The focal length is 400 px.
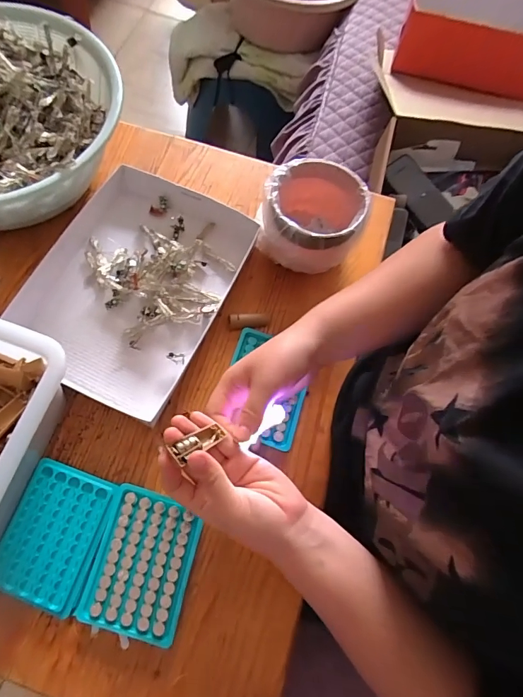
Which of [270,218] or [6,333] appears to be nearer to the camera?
[6,333]

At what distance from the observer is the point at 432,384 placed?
0.982 feet

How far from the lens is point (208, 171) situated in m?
0.601

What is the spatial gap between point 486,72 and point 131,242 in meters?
0.771

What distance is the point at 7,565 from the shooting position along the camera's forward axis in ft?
1.126

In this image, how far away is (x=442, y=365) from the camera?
0.984ft

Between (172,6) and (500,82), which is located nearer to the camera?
(500,82)

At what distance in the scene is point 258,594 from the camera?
0.386m

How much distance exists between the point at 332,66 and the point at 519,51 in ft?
1.092

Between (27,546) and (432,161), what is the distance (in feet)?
2.723

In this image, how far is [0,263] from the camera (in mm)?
485

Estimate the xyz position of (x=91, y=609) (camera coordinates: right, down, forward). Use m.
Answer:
(-0.165, 0.252, 0.345)

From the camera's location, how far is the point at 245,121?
4.051ft

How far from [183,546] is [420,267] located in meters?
0.360

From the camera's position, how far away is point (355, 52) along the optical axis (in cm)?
93.0

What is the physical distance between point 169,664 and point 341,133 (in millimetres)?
871

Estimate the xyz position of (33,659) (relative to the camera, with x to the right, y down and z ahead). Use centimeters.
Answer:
(-21.6, 29.4, 32.8)

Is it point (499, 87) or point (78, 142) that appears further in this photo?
point (499, 87)

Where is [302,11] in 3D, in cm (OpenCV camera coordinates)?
(7.9, -77.1, 98.2)

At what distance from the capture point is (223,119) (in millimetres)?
1250

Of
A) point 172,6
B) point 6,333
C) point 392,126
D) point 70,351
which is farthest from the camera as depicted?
point 172,6

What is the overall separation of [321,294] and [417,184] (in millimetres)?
292

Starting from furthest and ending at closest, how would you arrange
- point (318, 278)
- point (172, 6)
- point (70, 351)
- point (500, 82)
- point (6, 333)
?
point (172, 6) → point (500, 82) → point (318, 278) → point (70, 351) → point (6, 333)
